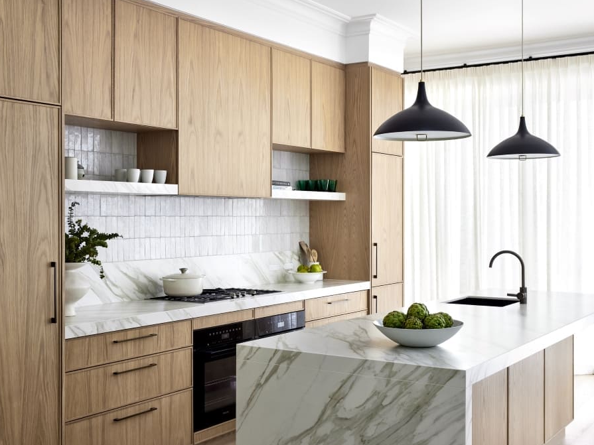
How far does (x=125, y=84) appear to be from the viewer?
394 cm

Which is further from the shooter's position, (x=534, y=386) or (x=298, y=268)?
(x=298, y=268)

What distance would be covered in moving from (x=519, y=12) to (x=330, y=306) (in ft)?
8.55

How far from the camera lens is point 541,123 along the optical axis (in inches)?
239

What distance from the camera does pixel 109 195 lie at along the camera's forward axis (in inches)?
169

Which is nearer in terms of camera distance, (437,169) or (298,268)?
(298,268)

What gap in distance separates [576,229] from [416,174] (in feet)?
5.12

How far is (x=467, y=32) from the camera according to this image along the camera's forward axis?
582 centimetres

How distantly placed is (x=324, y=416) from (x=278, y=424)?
214 mm

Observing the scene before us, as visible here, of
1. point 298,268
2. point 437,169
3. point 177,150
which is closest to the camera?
point 177,150

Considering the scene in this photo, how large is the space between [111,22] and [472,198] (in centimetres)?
375

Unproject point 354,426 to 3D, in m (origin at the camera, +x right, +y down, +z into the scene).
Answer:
(0.21, 0.77, 2.65)

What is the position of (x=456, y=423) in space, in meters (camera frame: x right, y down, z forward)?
(0.55, 0.70, 2.42)

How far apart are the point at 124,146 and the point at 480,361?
273cm

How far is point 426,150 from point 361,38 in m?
1.42

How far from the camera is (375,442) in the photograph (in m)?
2.60

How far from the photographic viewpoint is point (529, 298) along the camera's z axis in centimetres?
454

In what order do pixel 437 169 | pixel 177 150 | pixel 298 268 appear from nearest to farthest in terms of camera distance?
pixel 177 150 < pixel 298 268 < pixel 437 169

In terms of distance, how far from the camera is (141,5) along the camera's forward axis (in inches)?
159

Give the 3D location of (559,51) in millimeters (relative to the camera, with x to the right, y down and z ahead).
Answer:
(2253, -1472, 6015)

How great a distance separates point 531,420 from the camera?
3.74m

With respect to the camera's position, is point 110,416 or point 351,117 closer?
point 110,416

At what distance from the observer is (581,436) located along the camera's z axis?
14.3ft
